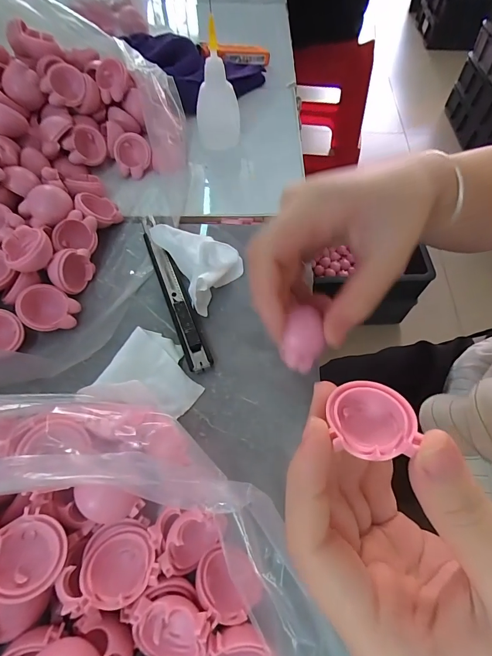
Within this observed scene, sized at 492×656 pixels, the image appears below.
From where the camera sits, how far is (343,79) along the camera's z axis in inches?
42.12

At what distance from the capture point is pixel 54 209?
9.37 inches

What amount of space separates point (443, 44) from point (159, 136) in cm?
272.0

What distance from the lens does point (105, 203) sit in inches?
10.37

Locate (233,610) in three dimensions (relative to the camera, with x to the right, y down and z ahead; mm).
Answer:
(-5, 119, 143)

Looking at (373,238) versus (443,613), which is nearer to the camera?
(443,613)

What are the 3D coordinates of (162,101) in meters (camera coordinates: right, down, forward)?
(-0.071, -0.193, 0.287)

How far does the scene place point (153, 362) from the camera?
0.207 metres

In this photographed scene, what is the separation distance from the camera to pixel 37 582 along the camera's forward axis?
135 mm

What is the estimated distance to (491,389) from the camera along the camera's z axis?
0.191 metres

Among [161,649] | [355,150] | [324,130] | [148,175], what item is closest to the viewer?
[161,649]

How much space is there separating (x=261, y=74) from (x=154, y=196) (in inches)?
7.42

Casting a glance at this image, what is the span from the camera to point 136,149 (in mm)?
286

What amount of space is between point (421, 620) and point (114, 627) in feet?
0.376

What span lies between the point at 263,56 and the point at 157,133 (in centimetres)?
18.5

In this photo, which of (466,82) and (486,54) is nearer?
(486,54)

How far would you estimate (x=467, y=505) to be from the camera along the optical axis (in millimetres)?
105

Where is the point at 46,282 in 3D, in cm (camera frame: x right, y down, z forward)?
(-12.8, -3.0, 21.7)

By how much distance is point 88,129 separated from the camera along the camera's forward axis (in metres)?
0.276

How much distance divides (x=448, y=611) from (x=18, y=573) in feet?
0.523

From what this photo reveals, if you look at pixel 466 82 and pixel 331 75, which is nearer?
pixel 331 75

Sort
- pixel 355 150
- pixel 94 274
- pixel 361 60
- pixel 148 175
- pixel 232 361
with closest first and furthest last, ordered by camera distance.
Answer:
pixel 232 361
pixel 94 274
pixel 148 175
pixel 361 60
pixel 355 150

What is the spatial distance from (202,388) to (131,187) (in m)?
0.190
